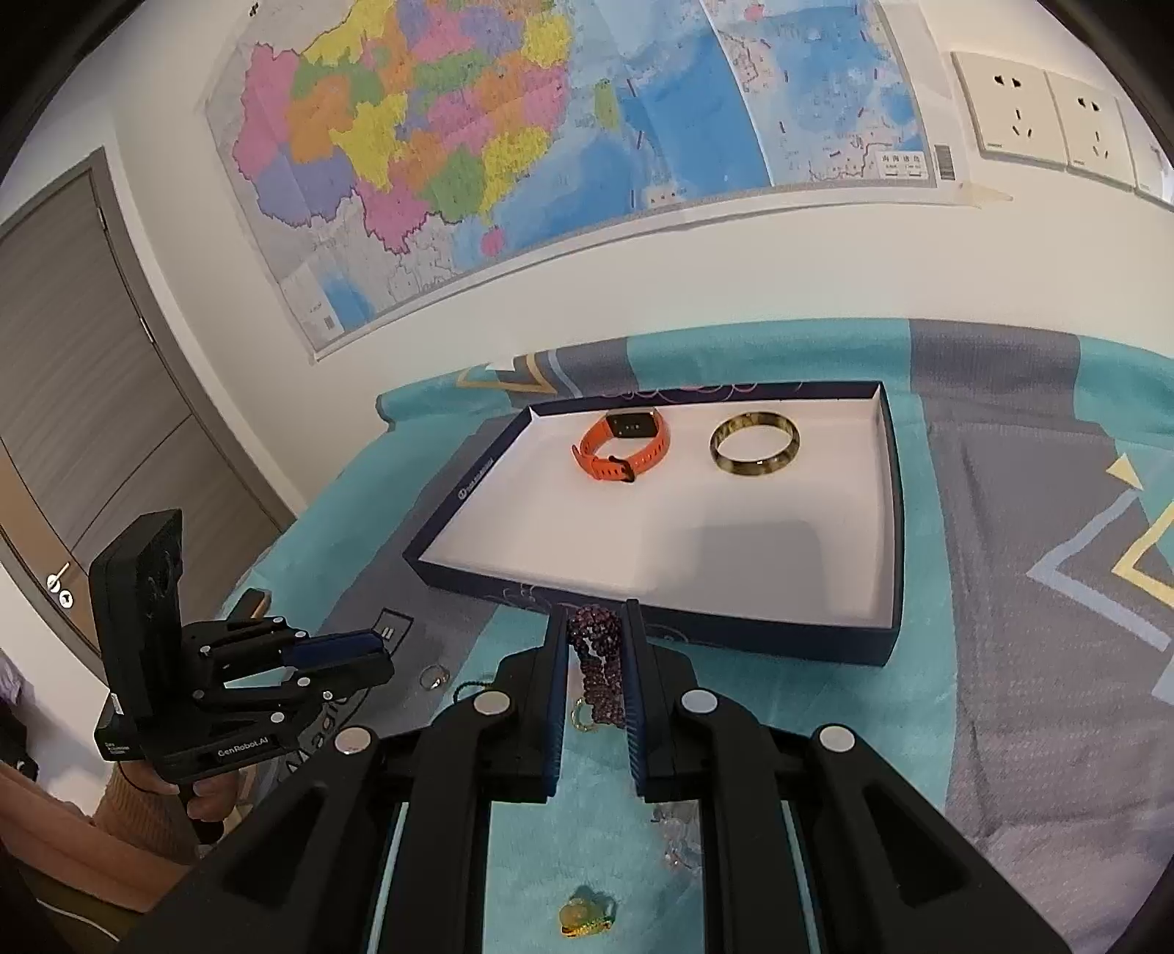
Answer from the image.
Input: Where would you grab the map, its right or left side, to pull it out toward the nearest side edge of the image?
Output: left
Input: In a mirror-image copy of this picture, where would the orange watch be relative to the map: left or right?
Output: left
